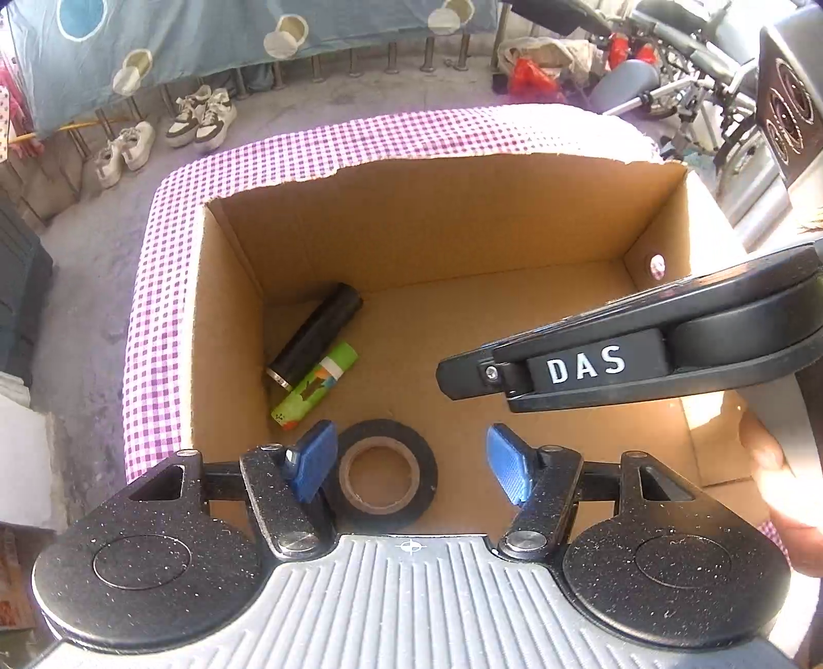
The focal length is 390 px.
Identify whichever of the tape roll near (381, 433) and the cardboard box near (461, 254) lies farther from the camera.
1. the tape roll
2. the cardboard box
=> 2. the cardboard box
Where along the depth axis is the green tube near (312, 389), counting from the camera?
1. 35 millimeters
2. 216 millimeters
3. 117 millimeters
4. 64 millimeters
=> 2. 216 millimeters
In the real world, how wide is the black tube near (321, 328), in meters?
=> 0.021 meters
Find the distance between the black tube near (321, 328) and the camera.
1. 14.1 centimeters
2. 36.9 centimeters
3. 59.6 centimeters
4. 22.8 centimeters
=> 4. 22.8 centimeters
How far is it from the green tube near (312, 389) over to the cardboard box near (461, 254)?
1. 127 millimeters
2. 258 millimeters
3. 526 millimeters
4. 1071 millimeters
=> 1. 127 millimeters
